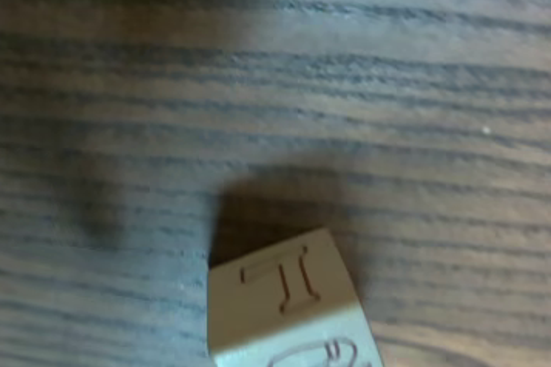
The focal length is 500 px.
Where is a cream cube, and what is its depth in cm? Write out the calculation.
Pixel: (290, 344)
Opposite edges: (218, 365), (361, 313)
Apparent span = √((361 − 218)² + (365 − 313)²) = 152 px
True span ≈ 3.0 cm
Distance from the camera = focal length × true span ÷ apparent span = 500 × 3.0 ÷ 152 = 9.9 cm
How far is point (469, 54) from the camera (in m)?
0.103
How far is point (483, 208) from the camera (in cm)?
12.0
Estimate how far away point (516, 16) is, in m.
0.100
